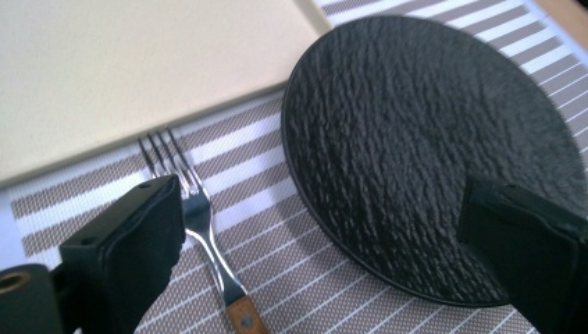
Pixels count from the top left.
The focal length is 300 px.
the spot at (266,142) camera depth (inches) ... 8
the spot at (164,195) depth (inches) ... 3
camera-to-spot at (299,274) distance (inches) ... 7
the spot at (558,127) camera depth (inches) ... 9
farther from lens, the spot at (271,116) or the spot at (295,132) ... spot at (271,116)
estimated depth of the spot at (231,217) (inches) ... 7
